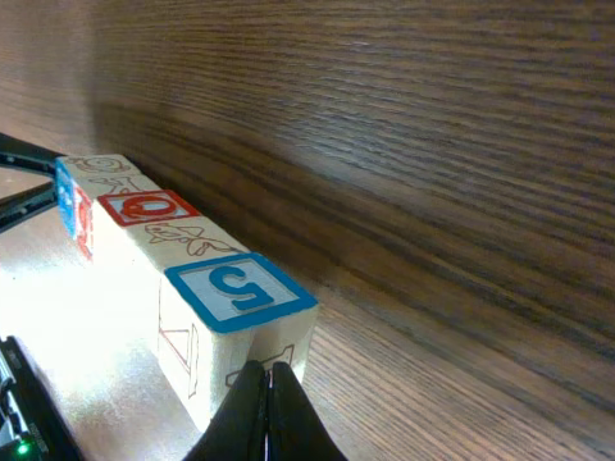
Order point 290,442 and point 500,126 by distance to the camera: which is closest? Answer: Point 290,442.
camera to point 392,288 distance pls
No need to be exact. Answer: Around 11 cm.
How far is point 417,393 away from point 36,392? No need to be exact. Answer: Around 49 cm.
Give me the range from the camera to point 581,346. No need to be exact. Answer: Around 8 cm.
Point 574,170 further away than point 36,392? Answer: No.
